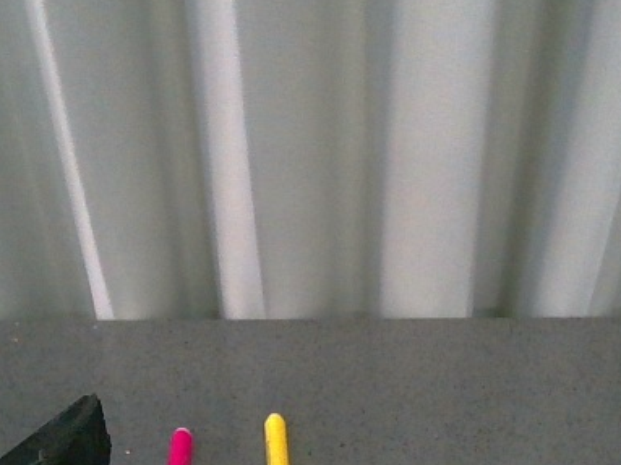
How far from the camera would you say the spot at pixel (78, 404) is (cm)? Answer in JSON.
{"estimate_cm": 9.3}
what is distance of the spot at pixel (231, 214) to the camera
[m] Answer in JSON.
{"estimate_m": 0.598}
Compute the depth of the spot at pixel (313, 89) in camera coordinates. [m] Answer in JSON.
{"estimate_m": 0.562}
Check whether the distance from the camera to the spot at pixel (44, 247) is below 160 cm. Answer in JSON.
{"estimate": true}
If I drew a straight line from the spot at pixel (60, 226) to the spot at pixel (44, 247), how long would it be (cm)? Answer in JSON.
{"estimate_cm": 3.7}
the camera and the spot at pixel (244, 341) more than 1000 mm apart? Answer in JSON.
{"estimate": false}
